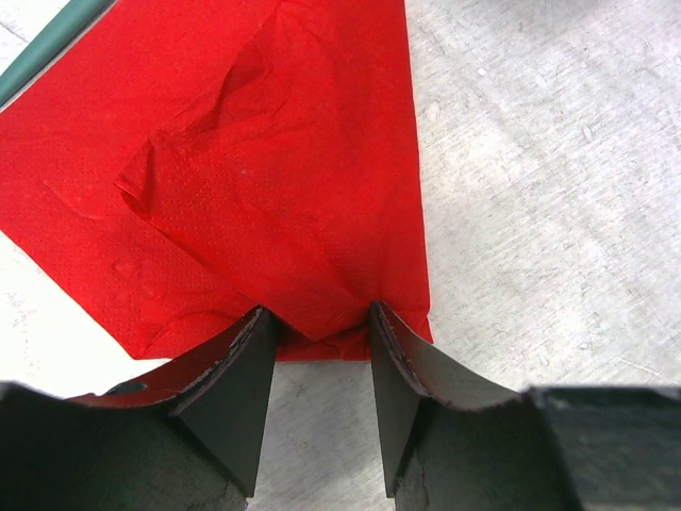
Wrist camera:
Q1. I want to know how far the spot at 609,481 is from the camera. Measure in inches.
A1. around 1.1 inches

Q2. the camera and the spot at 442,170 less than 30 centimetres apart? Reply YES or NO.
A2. YES

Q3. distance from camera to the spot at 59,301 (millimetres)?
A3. around 149 millimetres

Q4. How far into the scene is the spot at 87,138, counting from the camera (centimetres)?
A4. around 15.1 centimetres

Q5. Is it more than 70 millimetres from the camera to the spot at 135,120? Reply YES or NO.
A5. YES

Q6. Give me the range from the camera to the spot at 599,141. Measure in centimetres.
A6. around 17.1 centimetres

